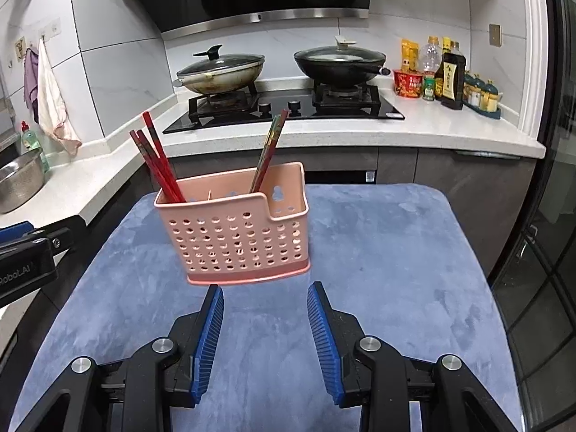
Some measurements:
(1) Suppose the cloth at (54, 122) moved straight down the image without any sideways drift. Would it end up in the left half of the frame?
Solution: yes
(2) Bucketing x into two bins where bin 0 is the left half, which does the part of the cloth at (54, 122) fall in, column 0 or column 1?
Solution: column 0
